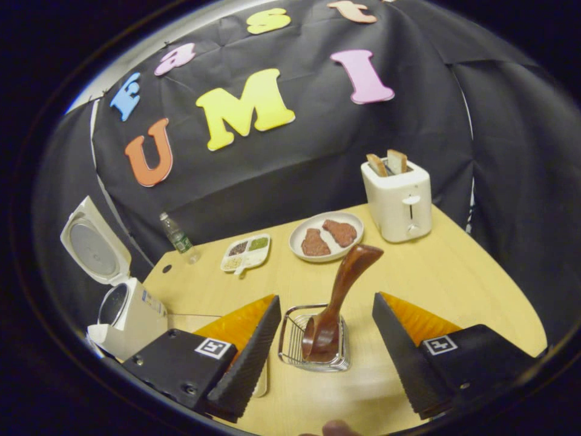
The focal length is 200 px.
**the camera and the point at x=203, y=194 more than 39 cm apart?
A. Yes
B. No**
A.

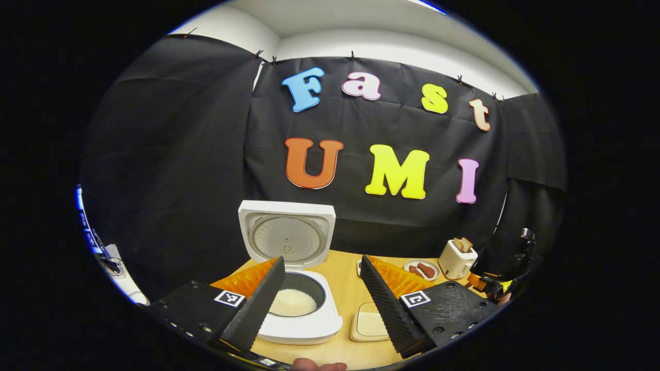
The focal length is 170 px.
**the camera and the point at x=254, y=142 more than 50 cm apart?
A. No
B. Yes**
B.

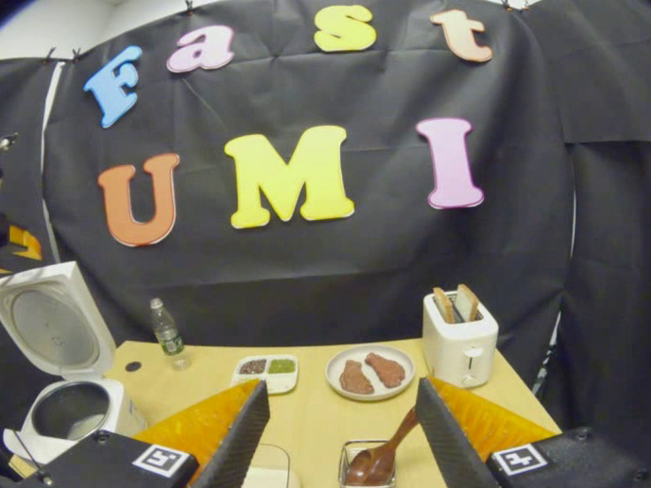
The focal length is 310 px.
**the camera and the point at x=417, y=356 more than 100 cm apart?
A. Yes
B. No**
B.

